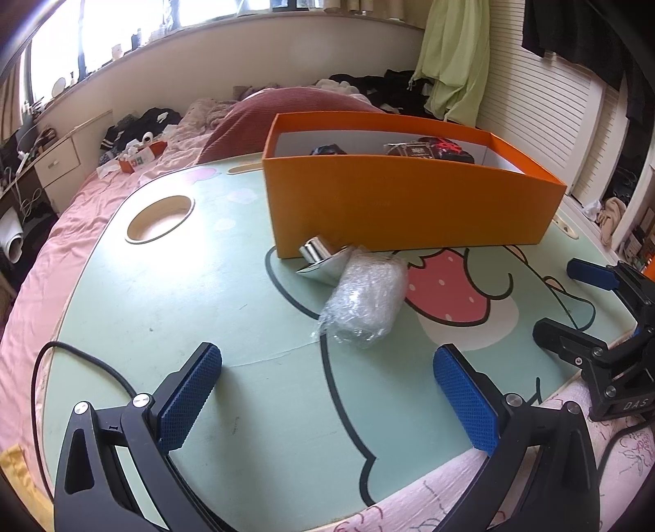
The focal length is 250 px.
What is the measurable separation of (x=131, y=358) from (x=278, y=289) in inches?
3.92

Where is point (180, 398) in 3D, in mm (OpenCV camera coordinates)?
(-50, 43, 69)

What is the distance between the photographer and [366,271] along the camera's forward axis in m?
0.112

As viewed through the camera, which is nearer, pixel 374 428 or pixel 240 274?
pixel 374 428

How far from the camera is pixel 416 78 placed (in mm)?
810

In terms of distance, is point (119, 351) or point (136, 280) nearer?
point (119, 351)

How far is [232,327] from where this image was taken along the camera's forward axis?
0.124m

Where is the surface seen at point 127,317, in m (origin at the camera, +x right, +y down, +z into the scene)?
(-0.128, 0.028, 0.124)

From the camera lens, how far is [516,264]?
15.6 centimetres

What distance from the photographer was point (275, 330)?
0.124 meters

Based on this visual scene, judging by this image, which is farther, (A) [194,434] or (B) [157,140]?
(B) [157,140]

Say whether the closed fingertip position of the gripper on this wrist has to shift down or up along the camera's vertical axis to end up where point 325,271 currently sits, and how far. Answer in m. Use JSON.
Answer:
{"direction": "up", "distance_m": 0.036}

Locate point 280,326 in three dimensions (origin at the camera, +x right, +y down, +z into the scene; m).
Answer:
(-0.023, 0.027, 0.125)

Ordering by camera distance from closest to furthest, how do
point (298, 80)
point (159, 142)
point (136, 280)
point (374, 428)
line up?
point (374, 428)
point (136, 280)
point (159, 142)
point (298, 80)

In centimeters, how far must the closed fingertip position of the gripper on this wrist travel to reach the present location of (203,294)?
7.7

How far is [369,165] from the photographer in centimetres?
11.4

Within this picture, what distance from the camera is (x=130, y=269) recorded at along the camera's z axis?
15.3cm

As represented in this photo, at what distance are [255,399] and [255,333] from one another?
1.37 inches

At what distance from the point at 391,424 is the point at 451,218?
0.410 ft

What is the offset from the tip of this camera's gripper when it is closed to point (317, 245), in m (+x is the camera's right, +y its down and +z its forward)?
(-0.004, -0.050, 0.005)

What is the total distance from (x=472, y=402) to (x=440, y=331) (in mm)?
55

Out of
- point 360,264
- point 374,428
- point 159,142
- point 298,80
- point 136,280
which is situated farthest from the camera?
point 298,80

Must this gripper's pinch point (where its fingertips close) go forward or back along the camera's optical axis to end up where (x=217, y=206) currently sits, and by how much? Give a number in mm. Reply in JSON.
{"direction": "forward", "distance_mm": 73}

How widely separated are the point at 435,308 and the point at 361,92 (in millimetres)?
1273

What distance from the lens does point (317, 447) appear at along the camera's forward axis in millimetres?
86

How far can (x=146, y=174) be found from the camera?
546mm

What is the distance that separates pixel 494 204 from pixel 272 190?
141 mm
